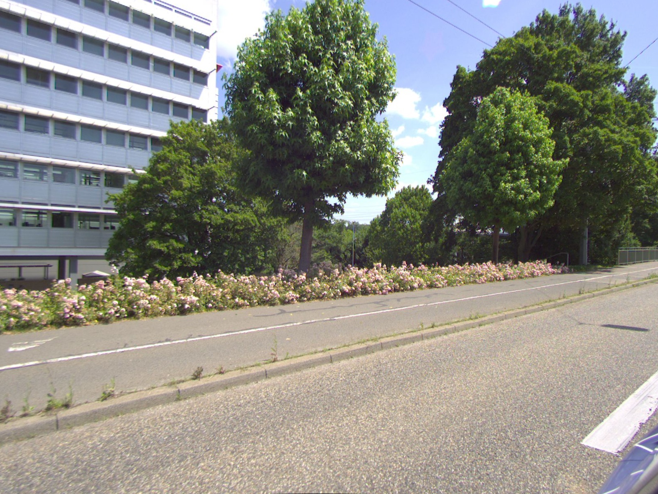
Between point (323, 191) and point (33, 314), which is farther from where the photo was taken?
point (323, 191)

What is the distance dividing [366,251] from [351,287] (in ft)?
171

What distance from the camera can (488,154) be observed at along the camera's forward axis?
1798 cm

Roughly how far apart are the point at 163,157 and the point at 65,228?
15.9m

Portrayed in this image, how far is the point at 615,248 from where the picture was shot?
2732 cm

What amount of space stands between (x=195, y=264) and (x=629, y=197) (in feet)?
82.6

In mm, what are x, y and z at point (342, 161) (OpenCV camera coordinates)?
(316, -1960, 9710)

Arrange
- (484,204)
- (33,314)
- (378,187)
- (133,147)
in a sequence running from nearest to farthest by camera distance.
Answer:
(33,314) < (378,187) < (484,204) < (133,147)

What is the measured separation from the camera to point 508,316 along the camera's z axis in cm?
868

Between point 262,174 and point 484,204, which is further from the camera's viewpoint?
point 484,204

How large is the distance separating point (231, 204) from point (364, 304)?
13.9 meters

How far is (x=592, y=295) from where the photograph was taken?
40.8ft

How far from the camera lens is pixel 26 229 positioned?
29761 mm

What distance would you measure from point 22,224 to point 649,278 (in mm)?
38338

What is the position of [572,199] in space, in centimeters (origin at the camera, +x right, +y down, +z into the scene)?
(1264, -239, 2147)

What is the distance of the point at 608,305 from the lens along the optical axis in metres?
10.7

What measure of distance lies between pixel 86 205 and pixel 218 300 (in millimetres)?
30085

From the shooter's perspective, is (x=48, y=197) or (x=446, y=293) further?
(x=48, y=197)

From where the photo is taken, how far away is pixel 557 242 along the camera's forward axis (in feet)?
92.0

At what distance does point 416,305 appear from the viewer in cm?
909

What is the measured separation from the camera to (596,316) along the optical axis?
348 inches

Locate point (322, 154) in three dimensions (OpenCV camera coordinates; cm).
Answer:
(-17, -208, 953)

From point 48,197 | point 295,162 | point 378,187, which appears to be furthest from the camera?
point 48,197
